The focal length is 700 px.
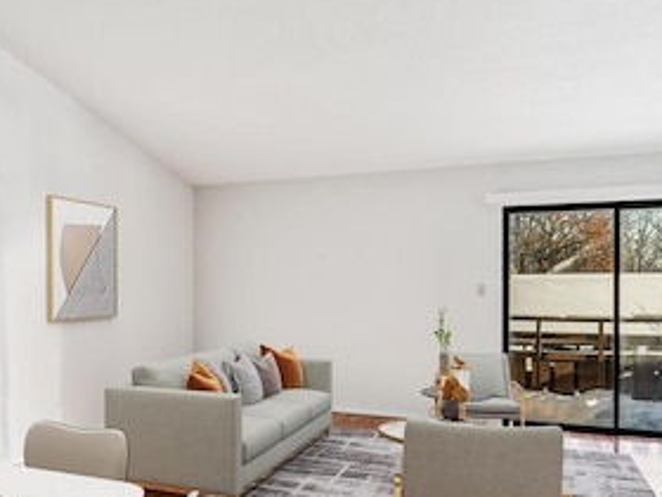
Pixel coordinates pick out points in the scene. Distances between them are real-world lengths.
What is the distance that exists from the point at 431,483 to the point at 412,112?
3.36 metres

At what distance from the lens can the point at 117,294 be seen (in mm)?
5902

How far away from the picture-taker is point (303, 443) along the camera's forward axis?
5.29 meters

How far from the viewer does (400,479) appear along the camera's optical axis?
116 inches

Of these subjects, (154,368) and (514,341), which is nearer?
(154,368)

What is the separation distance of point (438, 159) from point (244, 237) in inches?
82.4

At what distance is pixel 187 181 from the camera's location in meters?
7.37

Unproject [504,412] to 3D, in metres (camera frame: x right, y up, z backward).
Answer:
(1.24, -1.24, -5.49)

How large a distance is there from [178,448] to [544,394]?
381cm

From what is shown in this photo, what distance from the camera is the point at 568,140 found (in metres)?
6.18

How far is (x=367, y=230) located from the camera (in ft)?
23.2

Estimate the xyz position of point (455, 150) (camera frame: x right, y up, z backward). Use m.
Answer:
(1.00, 0.82, -6.42)

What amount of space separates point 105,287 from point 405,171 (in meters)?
3.06

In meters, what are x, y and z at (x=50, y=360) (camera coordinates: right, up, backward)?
(-2.12, -0.85, -5.00)

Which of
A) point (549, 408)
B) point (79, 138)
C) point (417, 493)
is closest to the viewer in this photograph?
point (417, 493)

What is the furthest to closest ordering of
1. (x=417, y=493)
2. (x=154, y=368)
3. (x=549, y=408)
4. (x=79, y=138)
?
(x=549, y=408)
(x=79, y=138)
(x=154, y=368)
(x=417, y=493)

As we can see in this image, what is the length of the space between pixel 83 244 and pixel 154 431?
6.36 feet

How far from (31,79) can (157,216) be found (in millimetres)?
2054

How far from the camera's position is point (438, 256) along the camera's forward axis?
22.6ft

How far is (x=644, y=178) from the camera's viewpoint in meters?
6.48

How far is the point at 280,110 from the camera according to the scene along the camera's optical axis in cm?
558

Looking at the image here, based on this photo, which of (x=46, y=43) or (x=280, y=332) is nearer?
(x=46, y=43)

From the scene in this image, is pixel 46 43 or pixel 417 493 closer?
pixel 417 493
